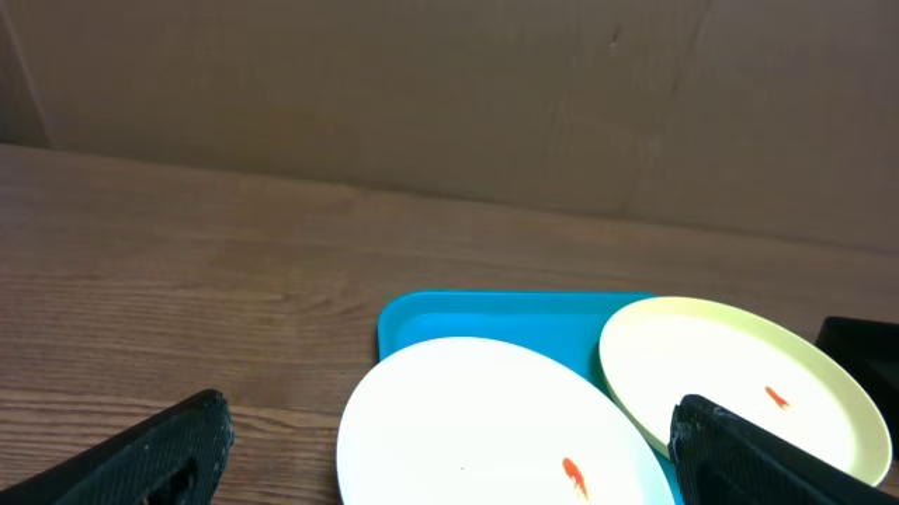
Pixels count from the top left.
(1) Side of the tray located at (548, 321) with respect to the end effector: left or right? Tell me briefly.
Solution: Right.
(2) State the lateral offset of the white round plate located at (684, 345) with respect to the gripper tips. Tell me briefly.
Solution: About 19.5 cm to the right, I think.
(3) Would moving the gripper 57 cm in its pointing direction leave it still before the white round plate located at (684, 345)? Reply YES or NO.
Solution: NO
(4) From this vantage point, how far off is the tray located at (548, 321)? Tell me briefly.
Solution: About 40.2 cm.
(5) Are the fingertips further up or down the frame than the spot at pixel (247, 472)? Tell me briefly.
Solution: In the frame, the fingertips appear further up.
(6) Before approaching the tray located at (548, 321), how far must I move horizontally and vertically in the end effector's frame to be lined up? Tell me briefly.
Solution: Go 8.7 cm to the right and 15.9 cm down.
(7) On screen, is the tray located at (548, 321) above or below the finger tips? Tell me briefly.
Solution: In the picture, the tray located at (548, 321) is above the finger tips.
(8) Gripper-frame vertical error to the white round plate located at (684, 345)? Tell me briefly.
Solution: You'd move 16.2 cm down.
